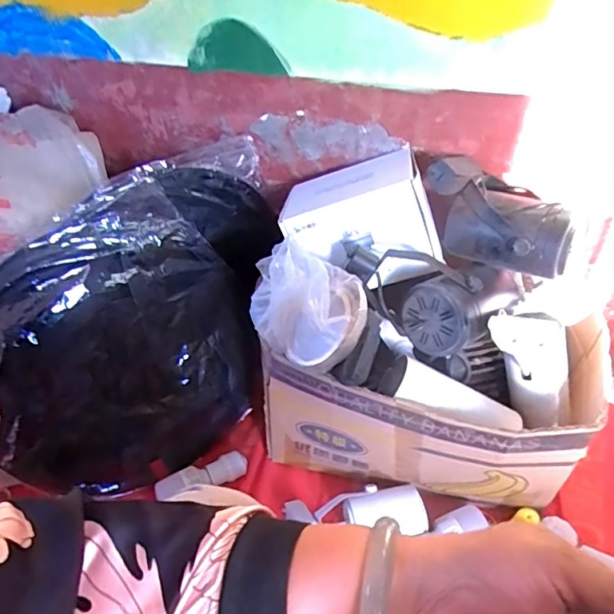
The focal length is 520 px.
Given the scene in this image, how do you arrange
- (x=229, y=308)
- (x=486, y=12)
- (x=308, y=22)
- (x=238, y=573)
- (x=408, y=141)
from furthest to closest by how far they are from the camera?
(x=486, y=12) > (x=229, y=308) > (x=408, y=141) > (x=308, y=22) > (x=238, y=573)

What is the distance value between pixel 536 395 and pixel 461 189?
29.3 cm

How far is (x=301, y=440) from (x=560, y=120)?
57.6 centimetres

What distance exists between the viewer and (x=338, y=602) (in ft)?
0.818

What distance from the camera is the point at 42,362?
0.713 metres

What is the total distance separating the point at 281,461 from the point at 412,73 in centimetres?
62.6

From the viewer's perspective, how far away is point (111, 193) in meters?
0.700

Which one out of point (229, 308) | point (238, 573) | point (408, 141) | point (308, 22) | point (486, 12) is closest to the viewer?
point (238, 573)

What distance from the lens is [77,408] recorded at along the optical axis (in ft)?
2.490

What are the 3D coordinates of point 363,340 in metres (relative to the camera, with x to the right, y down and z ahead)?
(0.069, 0.040, 0.635)

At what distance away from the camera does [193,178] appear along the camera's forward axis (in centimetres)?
75.6

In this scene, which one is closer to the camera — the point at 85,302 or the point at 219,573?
the point at 219,573

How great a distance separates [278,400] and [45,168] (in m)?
0.500

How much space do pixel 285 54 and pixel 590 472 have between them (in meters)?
0.807

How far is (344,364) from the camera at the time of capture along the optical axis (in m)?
0.634

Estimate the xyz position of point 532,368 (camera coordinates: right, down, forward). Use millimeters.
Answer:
(295, 80, 683)

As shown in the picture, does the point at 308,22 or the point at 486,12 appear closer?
the point at 308,22

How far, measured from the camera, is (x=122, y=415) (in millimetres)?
794

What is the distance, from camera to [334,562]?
0.258 m

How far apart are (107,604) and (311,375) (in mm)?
429

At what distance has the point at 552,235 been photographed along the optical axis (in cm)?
63.8

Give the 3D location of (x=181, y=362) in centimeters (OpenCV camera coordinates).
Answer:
(-19.6, 8.7, 81.2)

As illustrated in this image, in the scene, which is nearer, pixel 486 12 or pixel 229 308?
pixel 229 308
